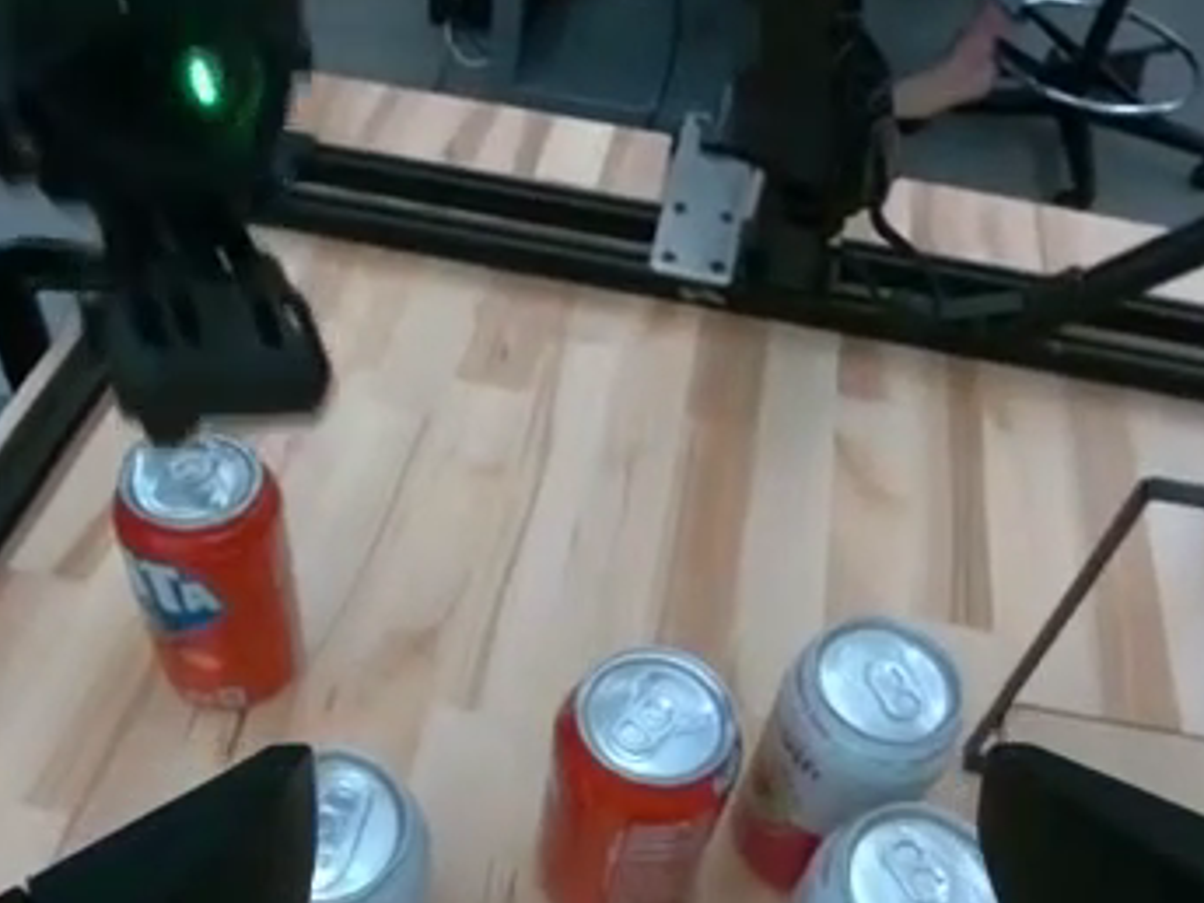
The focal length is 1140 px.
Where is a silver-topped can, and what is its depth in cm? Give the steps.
Pixel: (866, 722)
Opposite edges: (768, 727), (928, 789)
Size in pixels = sqrt((928 - 768)**2 + (789 - 727)**2) = 172 px
True size ~ 6.0 cm
Distance = focal length * true size / size in pixels = 1140 * 6.0 / 172 = 39.8 cm
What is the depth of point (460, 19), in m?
2.620
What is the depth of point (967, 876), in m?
0.357
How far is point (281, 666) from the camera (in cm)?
50.9
